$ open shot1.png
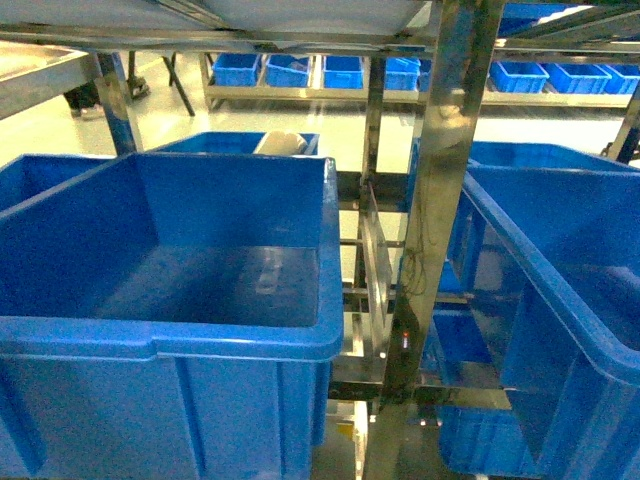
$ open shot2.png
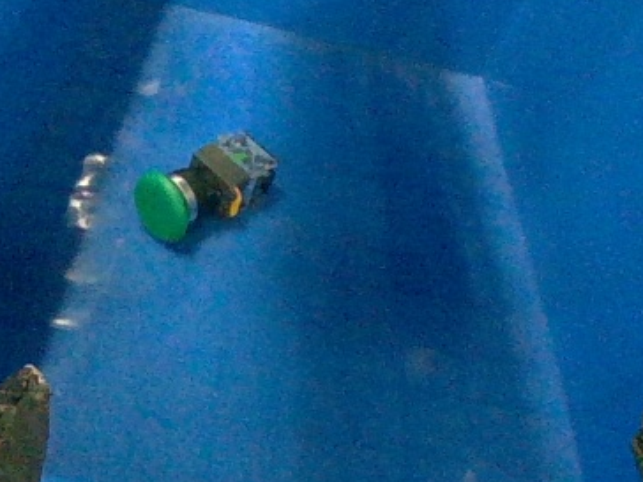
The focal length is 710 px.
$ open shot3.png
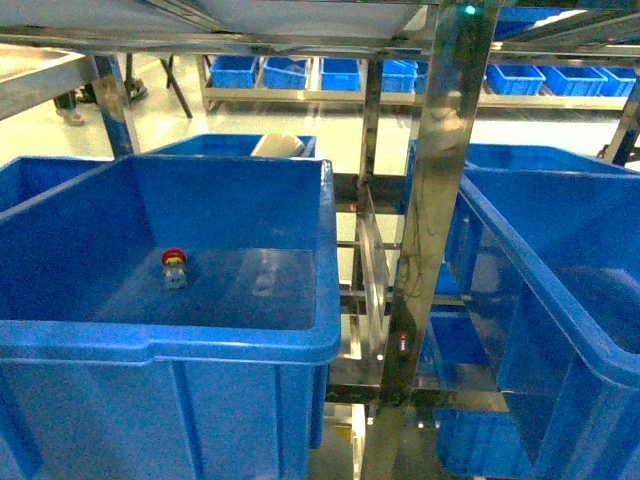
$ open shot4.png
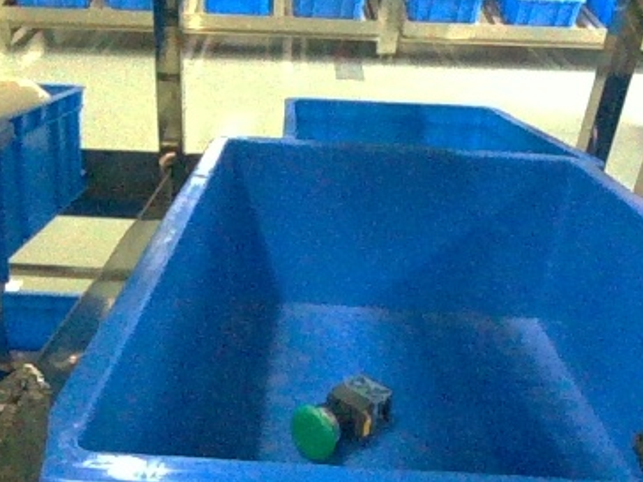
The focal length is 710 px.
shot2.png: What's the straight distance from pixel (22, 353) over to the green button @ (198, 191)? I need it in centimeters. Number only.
12.0

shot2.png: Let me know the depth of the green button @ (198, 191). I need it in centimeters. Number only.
37.0

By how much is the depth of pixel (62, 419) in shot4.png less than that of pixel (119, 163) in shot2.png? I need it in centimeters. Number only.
15.3

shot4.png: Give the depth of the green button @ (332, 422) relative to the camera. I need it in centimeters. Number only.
48.7

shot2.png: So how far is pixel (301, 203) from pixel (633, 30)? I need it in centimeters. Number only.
21.0

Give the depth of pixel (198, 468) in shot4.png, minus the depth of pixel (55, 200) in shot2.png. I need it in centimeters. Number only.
-13.9

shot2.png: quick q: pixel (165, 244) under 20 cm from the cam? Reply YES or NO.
NO

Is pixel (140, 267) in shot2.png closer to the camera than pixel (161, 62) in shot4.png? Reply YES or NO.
YES

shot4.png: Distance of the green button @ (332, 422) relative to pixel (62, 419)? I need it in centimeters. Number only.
26.1

